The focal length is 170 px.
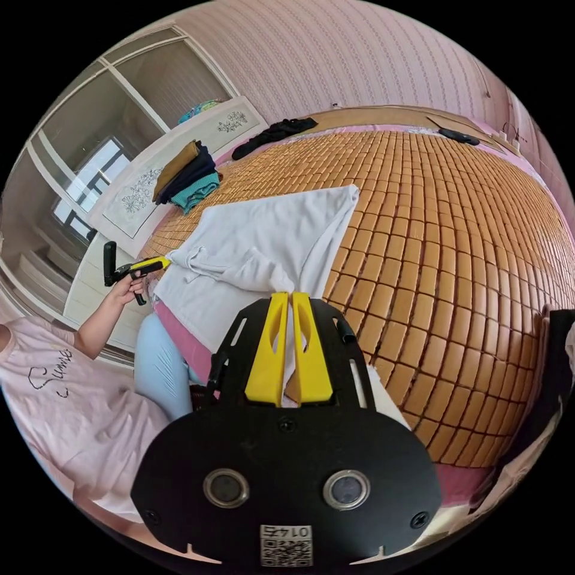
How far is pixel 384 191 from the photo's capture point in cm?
23.1

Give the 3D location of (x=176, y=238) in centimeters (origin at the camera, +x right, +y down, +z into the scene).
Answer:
(-40.6, -19.5, 51.2)

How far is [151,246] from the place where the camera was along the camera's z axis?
71.2 cm

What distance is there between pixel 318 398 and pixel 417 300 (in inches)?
5.91

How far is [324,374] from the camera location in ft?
0.210

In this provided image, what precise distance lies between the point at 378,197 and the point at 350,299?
190mm

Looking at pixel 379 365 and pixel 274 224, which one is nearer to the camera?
pixel 379 365

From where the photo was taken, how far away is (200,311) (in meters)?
0.263

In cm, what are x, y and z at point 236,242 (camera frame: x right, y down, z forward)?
(-10.0, -9.4, 30.2)

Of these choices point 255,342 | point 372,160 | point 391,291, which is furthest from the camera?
point 372,160

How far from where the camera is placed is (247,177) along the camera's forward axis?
1.678 ft

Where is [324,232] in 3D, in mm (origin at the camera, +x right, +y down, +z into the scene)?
(50, -83, 220)

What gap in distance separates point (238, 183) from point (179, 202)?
1.017ft

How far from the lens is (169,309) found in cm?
31.7

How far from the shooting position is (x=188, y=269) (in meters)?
0.339

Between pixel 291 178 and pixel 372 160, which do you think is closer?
pixel 372 160

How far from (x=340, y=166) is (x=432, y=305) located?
0.361m

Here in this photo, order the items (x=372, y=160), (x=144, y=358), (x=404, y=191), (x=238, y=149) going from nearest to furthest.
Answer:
(x=404, y=191), (x=372, y=160), (x=144, y=358), (x=238, y=149)

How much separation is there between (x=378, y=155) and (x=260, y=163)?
0.460 metres

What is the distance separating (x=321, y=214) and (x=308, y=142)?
1.743 ft

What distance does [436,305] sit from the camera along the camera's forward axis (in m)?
0.129

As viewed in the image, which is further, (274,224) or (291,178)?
(291,178)

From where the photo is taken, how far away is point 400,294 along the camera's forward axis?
0.152 metres
